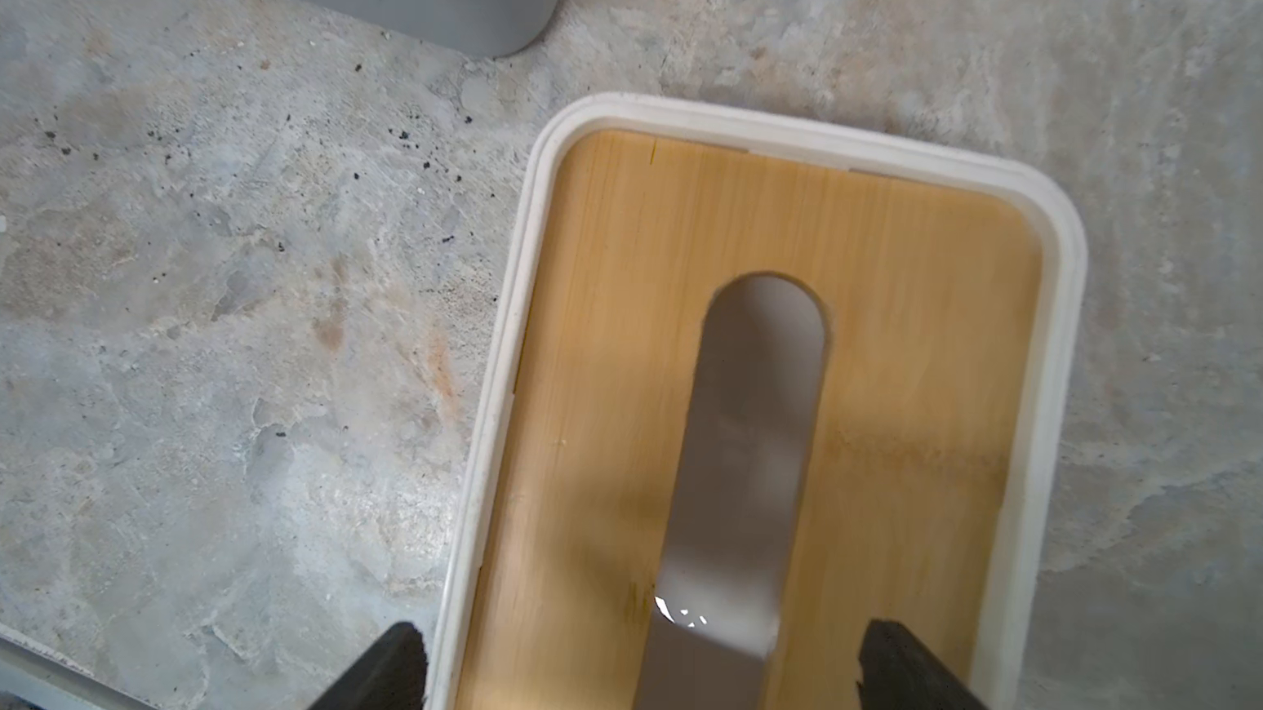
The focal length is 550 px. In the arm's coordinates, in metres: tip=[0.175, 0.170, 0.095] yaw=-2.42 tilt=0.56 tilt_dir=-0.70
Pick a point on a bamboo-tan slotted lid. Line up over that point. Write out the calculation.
Bamboo-tan slotted lid: pixel (893, 338)
Spot straight below the gripper: (662, 571)
Gap right in the image ≈ 0.054 m
Gap up in the image ≈ 0.052 m
Image right, in the arm's axes = (cos(yaw), sin(yaw)) = (cos(-2.42), sin(-2.42)) = (-0.751, -0.661)
Image up, in the arm's axes = (-sin(yaw), cos(yaw)) = (0.661, -0.751)
Move = gap right × image right + gap up × image up = 0.054 × (-0.751, -0.661) + 0.052 × (0.661, -0.751) = (-0.006, -0.075) m
New position = tip + move = (0.175, 0.170) + (-0.006, -0.075) = (0.169, 0.095) m
Distance to move = √((-0.006)² + (-0.075)²) = 0.075 m
Already lined up (within 0.02 m)? 0.075 ≥ 0.02, so no
